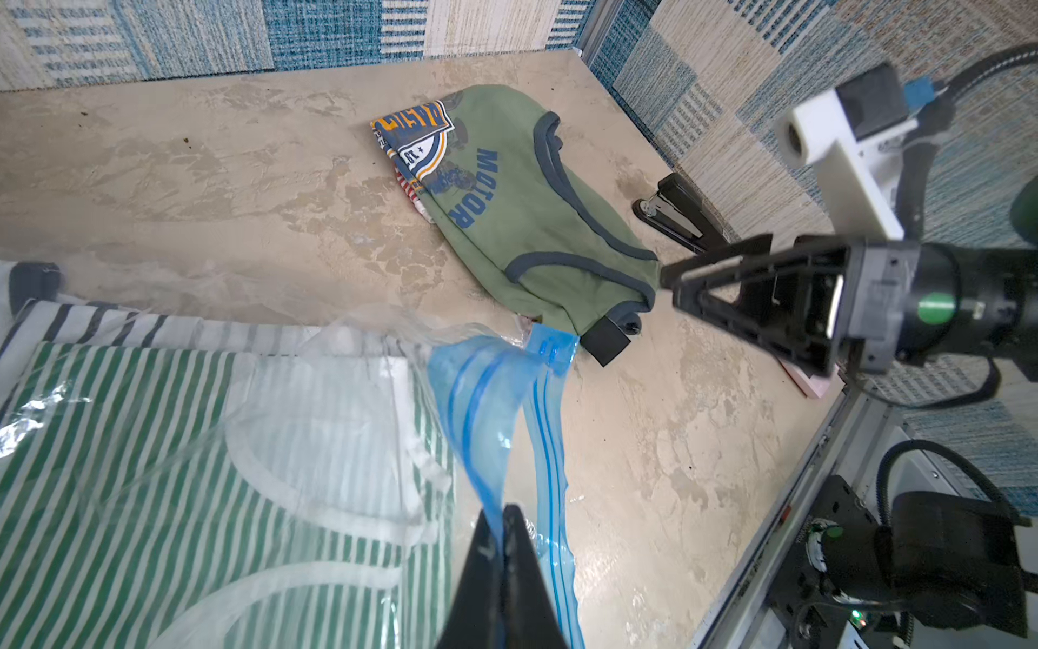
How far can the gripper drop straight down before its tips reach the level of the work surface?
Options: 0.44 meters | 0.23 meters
0.23 meters

